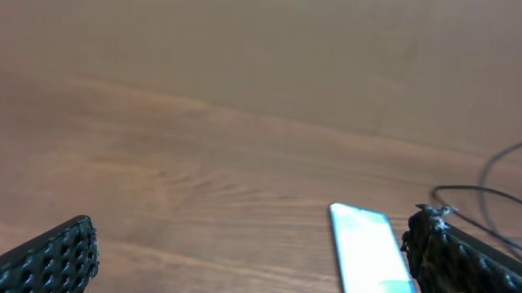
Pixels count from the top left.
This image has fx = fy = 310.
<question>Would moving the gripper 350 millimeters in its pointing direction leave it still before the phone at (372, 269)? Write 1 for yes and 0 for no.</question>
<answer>0</answer>
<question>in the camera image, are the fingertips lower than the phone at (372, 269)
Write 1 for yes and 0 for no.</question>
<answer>0.</answer>
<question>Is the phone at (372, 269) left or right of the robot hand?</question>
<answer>Right for the phone at (372, 269).</answer>
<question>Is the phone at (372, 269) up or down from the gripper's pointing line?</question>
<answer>Move down.</answer>
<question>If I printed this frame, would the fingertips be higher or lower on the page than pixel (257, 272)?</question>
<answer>In the frame, the fingertips appear higher than pixel (257, 272).</answer>
